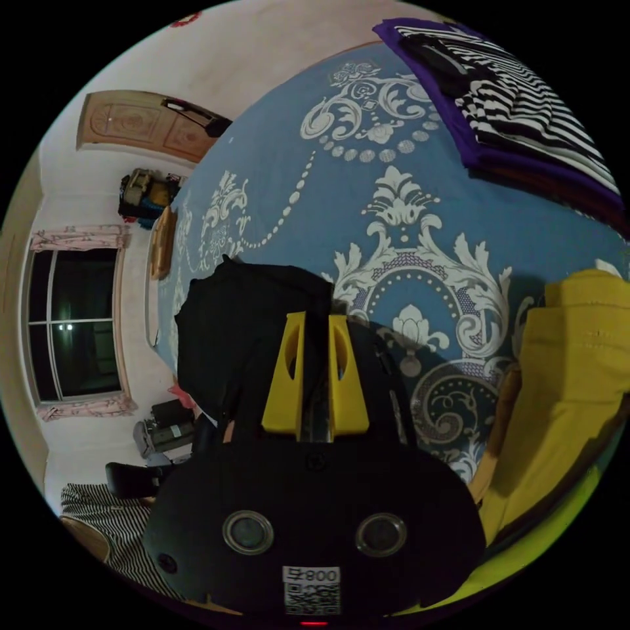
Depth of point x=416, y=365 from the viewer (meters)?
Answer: ~0.145 m
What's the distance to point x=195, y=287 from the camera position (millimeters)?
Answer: ~419 mm
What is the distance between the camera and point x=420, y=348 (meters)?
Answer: ~0.142 m
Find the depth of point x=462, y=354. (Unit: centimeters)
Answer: ~12.0 cm
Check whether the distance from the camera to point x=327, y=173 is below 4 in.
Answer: no
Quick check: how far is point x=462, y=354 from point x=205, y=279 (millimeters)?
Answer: ~483 mm
